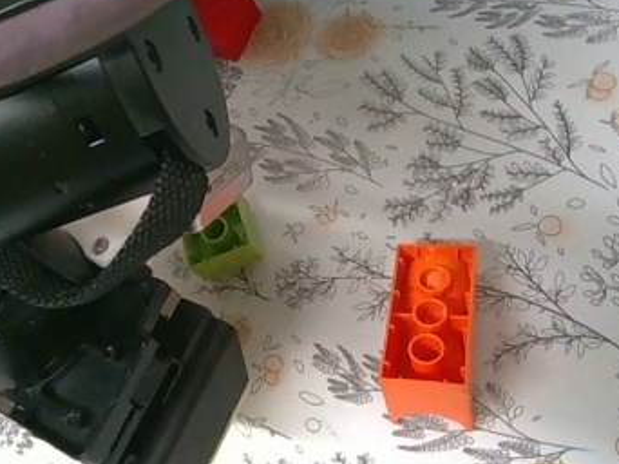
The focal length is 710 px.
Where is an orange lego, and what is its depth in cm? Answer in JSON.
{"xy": [426, 361], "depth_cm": 26.7}
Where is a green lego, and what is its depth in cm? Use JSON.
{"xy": [225, 247], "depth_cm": 32.7}
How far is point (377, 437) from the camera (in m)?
0.29
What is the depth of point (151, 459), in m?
0.23
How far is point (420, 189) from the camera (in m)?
0.32
